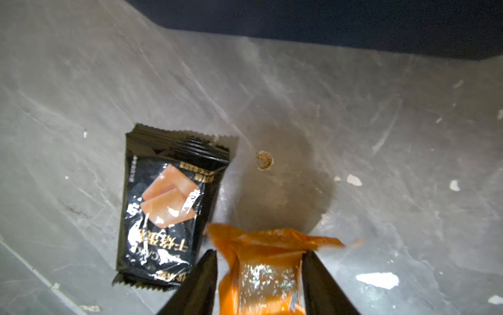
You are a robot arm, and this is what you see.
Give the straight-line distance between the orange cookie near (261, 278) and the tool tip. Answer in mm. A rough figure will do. 12
